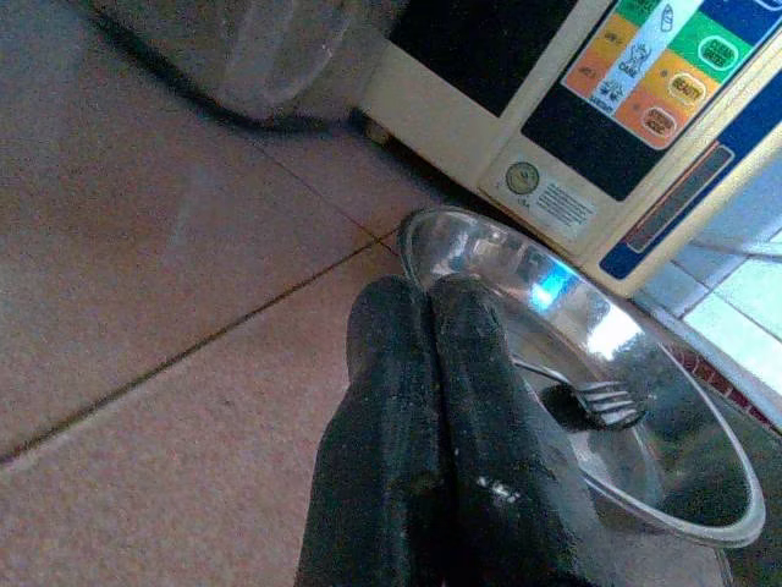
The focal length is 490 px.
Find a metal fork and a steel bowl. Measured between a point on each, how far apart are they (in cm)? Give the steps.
Metal fork: at (606, 402), depth ≈ 21.3 cm
Steel bowl: at (677, 470), depth ≈ 19.7 cm
Offset in the image plane ≈ 3.2 cm
Depth offset = 21.3 − 19.7 = 1.6 cm
Total distance = √(offset in the image plane² + depth offset²) = √(3.2² + 1.6²) = 3.6 cm
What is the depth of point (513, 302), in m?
0.254
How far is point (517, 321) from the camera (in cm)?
24.8
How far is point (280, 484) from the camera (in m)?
0.116
